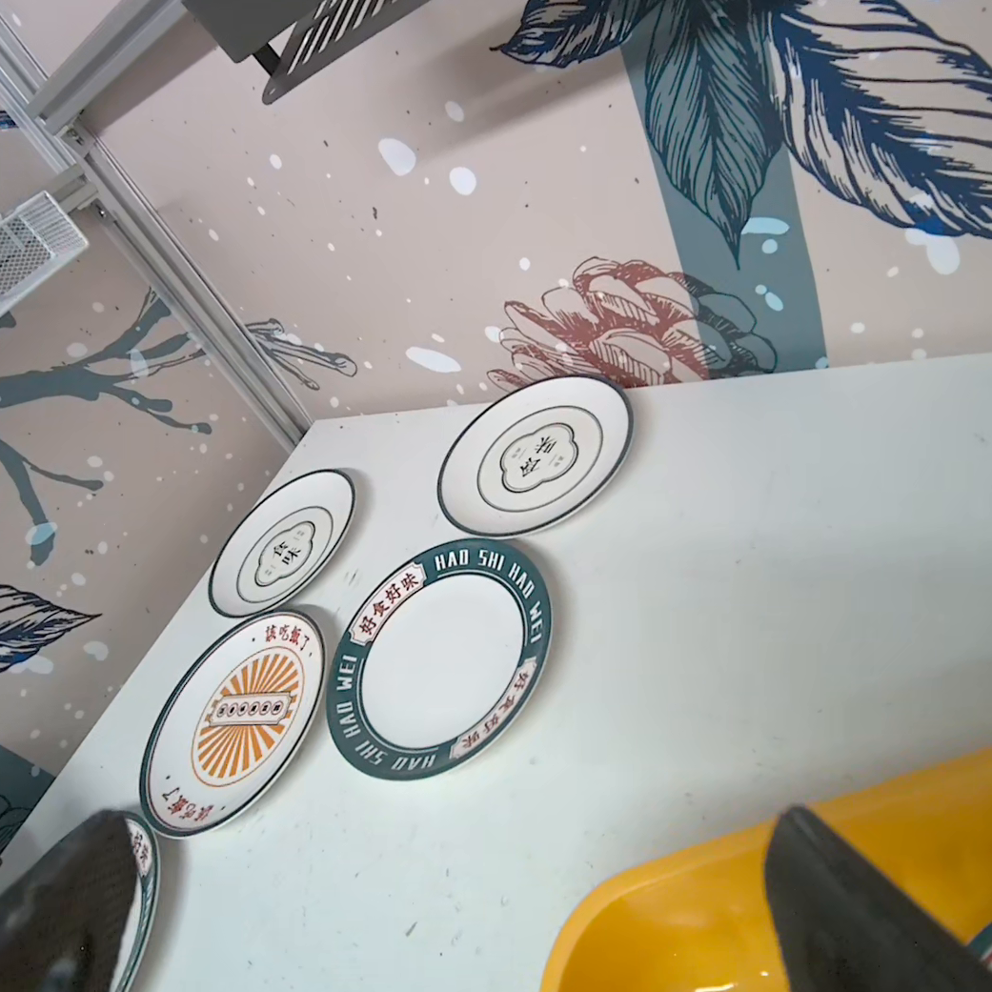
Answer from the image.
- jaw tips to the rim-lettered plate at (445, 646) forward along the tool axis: 12.0 inches.
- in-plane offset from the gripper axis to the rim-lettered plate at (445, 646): Left by 0.2 inches / down by 8.9 inches.
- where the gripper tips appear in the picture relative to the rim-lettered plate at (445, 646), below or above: Below.
